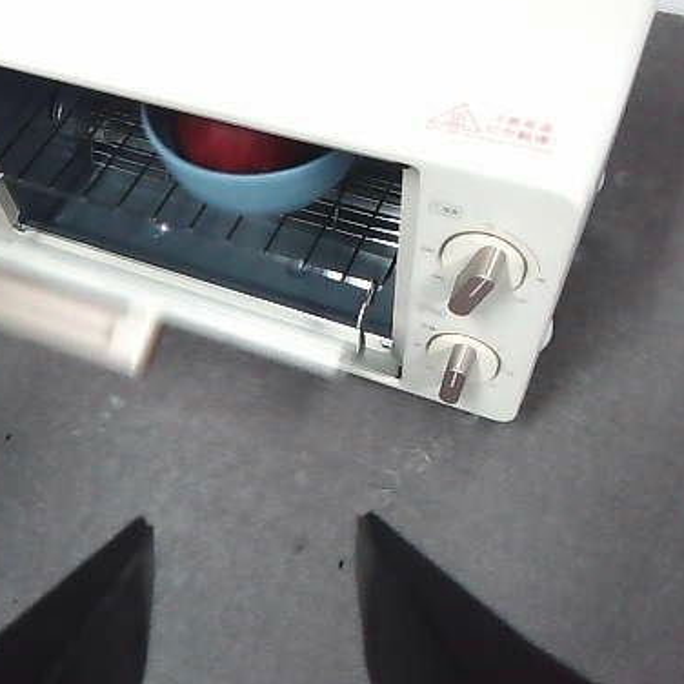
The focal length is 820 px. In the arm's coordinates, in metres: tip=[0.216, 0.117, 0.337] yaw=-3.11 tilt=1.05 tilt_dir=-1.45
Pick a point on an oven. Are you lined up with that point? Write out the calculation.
Oven: at (291, 22)
Where the gripper would land, going straight down: below the picture
Error right in the picture ≈ 0.004 m
Error up in the picture ≈ 0.296 m
Picture right, in the arm's axes = (cos(yaw), sin(yaw)) = (cos(-3.11), sin(-3.11)) = (-1.000, -0.032)
Picture up, in the arm's axes = (-sin(yaw), cos(yaw)) = (0.032, -1.000)
Move = error right × picture right + error up × picture up = 0.004 × (-1.000, -0.032) + 0.296 × (0.032, -1.000) = (0.005, -0.296) m
Target = tip + move = (0.216, 0.117) + (0.005, -0.296) = (0.221, -0.179) m
Length of the move = √(0.005² + (-0.296)²) = 0.296 m
Lined up (within 0.02 m)? 0.296 ≥ 0.02, so no
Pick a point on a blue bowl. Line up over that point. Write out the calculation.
Blue bowl: at (246, 182)
Where the gripper would land, going straight down: below the picture
Error right in the picture ≈ -0.026 m
Error up in the picture ≈ 0.270 m
Picture right, in the arm's axes = (cos(yaw), sin(yaw)) = (cos(-3.11), sin(-3.11)) = (-1.000, -0.032)
Picture up, in the arm's axes = (-sin(yaw), cos(yaw)) = (0.032, -1.000)
Move = error right × picture right + error up × picture up = -0.026 × (-1.000, -0.032) + 0.270 × (0.032, -1.000) = (0.035, -0.269) m
Target = tip + move = (0.216, 0.117) + (0.035, -0.269) = (0.251, -0.152) m
Length of the move = √(0.035² + (-0.269)²) = 0.271 m
Already lined up (within 0.02 m)? 0.271 ≥ 0.02, so no
